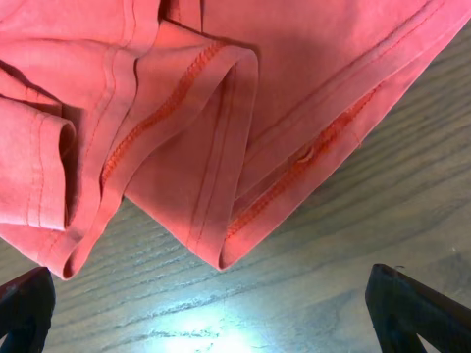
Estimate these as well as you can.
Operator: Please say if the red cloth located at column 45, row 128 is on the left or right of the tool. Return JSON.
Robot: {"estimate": "left"}
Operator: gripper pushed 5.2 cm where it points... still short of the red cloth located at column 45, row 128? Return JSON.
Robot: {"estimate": true}
